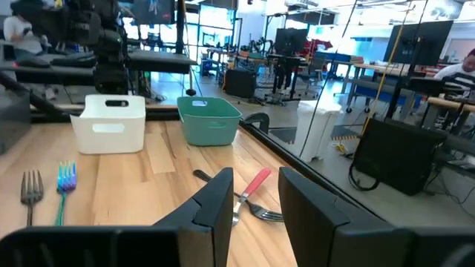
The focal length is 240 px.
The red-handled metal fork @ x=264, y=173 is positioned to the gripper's right.
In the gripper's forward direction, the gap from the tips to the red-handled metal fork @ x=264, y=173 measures thirty centimetres.
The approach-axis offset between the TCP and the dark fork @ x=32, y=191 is twenty-one centimetres.
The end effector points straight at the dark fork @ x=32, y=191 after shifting thirty-two centimetres to the left and fifteen centimetres down.
